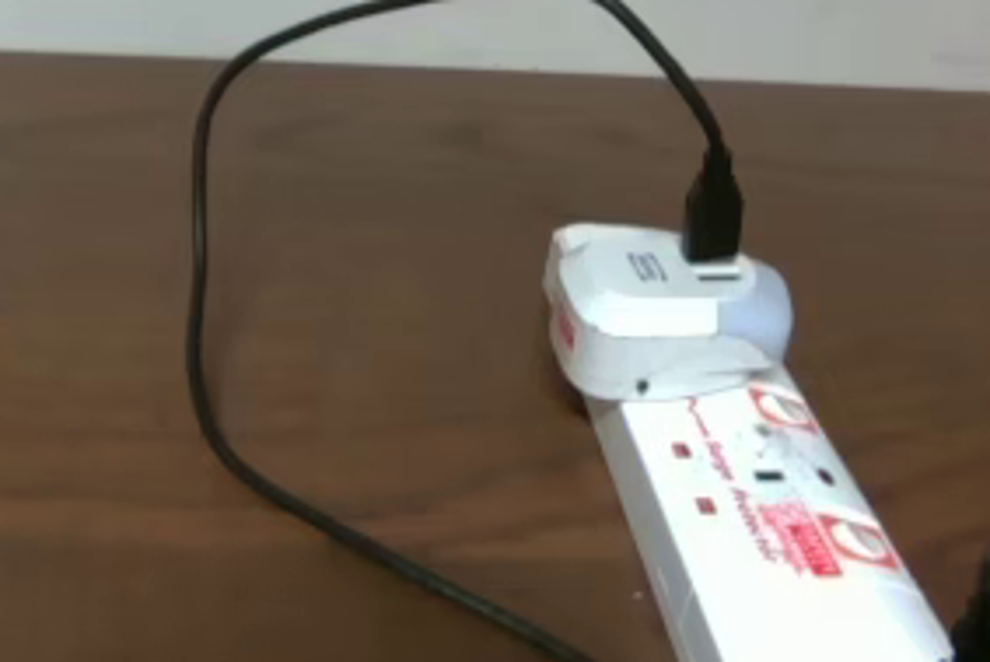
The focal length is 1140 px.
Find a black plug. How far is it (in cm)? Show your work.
Pixel: (715, 201)
Edge pixels: (709, 262), (720, 147)
Span in the image = √((720 − 709)² + (262 − 147)²) = 116 px
True span ≈ 3.6 cm
Distance = focal length × true span / span in the image = 1140 × 3.6 / 116 = 35.4 cm
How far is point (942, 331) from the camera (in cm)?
42.8
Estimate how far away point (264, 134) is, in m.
0.533
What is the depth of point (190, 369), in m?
0.382
